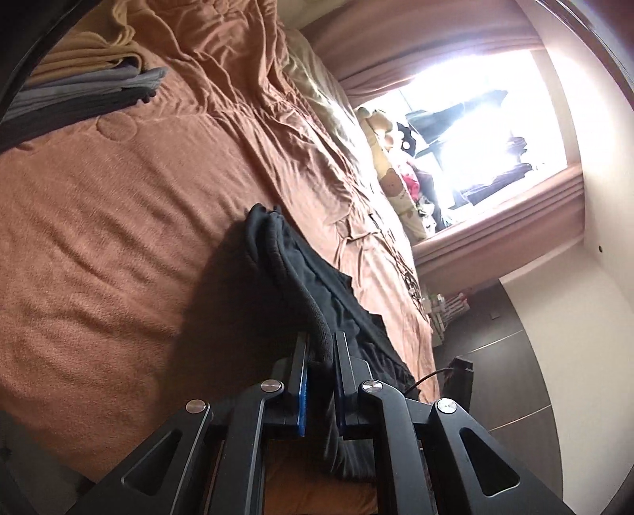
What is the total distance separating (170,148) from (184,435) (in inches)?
11.85

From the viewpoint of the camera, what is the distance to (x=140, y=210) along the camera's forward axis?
6.91 inches

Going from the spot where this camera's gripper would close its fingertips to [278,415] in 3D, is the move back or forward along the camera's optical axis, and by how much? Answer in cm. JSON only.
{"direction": "back", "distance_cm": 5.9}

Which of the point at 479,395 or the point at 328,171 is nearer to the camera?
the point at 328,171

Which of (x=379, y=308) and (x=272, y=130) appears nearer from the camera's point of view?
(x=272, y=130)

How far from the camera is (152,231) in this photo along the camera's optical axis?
0.603 ft

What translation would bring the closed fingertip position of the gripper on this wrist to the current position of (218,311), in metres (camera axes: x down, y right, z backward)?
(0.000, -0.095, -0.087)

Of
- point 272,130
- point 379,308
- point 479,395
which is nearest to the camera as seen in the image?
point 272,130

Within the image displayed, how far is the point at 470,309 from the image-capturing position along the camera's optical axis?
6.582 ft

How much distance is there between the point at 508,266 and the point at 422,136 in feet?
4.724

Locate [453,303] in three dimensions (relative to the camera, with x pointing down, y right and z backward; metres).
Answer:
(0.257, 1.226, -1.974)

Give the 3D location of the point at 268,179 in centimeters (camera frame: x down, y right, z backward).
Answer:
(-16.7, -8.7, -39.6)

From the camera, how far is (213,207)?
0.262 metres

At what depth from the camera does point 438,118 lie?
1.501m

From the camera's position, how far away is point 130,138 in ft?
0.576

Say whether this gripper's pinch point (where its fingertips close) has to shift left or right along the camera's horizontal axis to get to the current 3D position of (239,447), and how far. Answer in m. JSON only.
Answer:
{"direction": "left", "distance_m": 0.021}

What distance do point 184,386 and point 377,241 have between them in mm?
775

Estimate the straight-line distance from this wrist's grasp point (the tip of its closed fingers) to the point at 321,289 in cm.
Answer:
24.6

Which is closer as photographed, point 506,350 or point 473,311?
point 506,350

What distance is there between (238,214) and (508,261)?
2403mm

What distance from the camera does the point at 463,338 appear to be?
1.853 metres

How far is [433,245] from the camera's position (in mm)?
1794

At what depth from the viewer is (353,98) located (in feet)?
4.057

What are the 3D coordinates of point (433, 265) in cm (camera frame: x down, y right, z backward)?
(-8.6, 97.3, -190.7)

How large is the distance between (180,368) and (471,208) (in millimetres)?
2521

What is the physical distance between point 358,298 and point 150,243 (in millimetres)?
437

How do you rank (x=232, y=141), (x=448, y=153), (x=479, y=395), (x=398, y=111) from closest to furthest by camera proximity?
(x=232, y=141) → (x=479, y=395) → (x=398, y=111) → (x=448, y=153)
